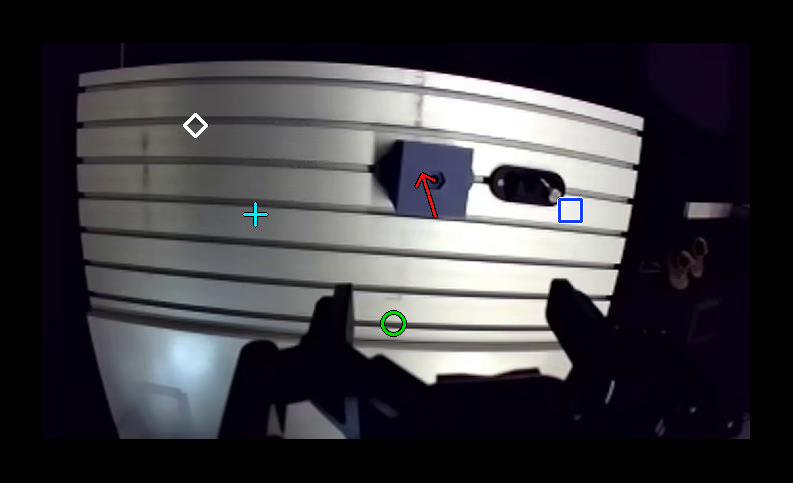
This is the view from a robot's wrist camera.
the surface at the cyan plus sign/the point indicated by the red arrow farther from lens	The surface at the cyan plus sign
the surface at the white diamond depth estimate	0.444m
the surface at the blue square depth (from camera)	0.501m
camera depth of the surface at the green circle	0.532m
